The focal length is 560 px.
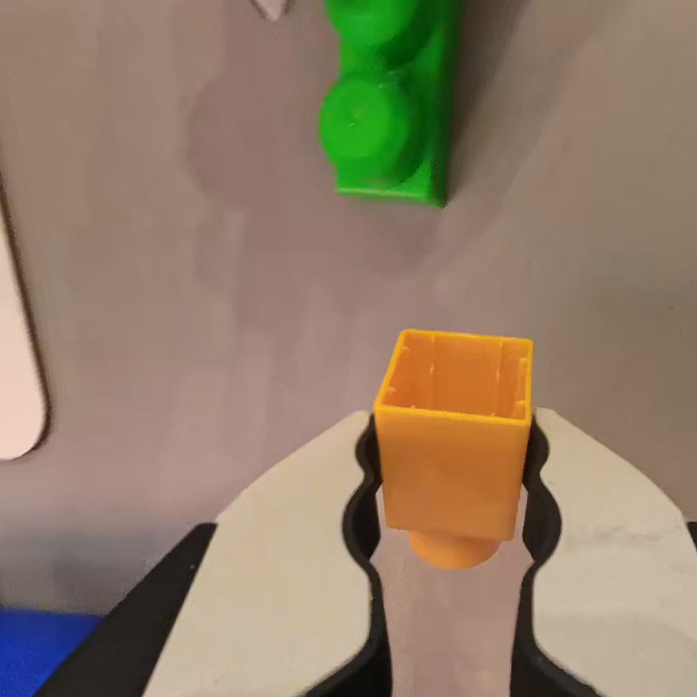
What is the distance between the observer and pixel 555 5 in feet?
0.60

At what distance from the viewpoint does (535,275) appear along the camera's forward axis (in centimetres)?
18.9

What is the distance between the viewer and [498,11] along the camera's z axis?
0.625 ft

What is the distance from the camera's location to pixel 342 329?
0.22 meters

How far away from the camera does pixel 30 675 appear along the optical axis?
0.749ft

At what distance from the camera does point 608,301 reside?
18.0cm

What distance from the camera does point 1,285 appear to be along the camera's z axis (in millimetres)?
279

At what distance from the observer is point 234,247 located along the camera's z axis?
0.24 m

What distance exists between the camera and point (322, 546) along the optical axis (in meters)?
0.09
